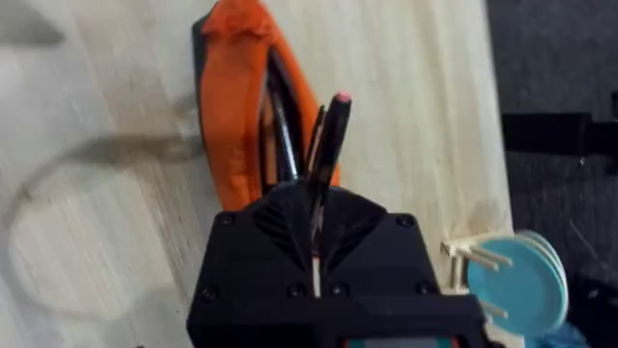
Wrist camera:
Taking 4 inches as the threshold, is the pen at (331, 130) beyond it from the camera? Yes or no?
yes
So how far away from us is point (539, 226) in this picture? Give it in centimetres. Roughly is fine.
195 centimetres from the camera.
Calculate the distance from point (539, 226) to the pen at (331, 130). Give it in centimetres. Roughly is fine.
Roughly 218 centimetres.
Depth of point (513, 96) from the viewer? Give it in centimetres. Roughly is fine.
176 centimetres from the camera.
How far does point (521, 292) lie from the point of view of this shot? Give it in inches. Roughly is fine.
It's roughly 17 inches from the lens.
